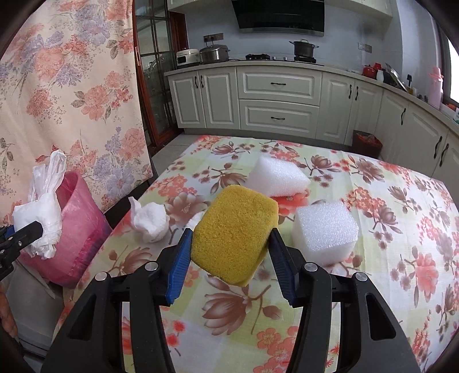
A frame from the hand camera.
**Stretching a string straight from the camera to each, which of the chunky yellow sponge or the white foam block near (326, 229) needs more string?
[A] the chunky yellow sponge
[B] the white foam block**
B

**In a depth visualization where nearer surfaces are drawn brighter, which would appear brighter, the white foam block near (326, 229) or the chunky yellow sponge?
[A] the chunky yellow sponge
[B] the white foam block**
A

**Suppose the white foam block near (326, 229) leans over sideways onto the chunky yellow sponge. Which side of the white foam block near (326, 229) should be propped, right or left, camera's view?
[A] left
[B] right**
A

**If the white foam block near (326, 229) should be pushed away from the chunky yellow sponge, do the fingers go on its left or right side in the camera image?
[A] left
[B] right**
A

